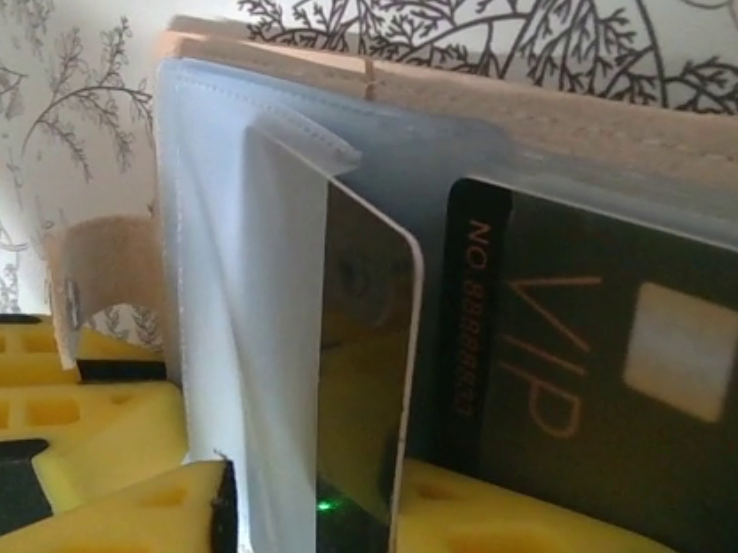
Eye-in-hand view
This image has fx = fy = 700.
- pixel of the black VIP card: <607, 351>
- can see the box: No
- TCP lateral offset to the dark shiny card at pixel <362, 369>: 0.8 centimetres to the right
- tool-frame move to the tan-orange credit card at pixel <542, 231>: Tan-orange credit card not visible
